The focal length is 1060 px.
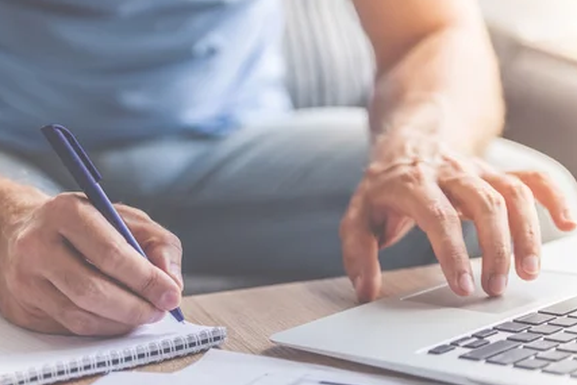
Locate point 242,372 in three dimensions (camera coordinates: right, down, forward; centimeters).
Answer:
(-3, 11, 62)

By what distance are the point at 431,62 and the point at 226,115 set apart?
270 millimetres

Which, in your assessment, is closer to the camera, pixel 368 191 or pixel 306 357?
pixel 306 357

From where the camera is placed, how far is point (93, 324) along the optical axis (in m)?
0.68

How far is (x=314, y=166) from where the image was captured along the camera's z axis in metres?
1.37

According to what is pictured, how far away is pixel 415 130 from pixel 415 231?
7.6 inches

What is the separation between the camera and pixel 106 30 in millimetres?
1269

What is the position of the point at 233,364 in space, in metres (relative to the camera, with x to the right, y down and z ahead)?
(-0.03, 0.10, 0.64)

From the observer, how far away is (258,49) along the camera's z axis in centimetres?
141

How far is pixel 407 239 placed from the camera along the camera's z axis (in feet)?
4.28

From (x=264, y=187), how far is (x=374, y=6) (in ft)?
0.99

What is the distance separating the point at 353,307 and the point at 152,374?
22 centimetres

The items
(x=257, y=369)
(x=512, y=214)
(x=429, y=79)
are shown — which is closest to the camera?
(x=257, y=369)

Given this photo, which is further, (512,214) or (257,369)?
(512,214)

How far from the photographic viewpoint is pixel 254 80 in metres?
1.41

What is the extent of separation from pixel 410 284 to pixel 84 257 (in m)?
0.30

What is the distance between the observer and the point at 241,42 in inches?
53.9

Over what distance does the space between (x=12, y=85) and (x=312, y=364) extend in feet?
2.41

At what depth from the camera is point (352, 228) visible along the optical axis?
0.90 metres

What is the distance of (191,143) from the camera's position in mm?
1314

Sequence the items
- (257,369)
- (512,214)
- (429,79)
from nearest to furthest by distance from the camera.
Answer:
(257,369) < (512,214) < (429,79)

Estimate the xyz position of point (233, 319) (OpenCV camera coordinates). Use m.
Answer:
(-0.04, 0.09, 0.78)

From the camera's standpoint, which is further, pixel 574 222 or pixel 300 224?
pixel 300 224
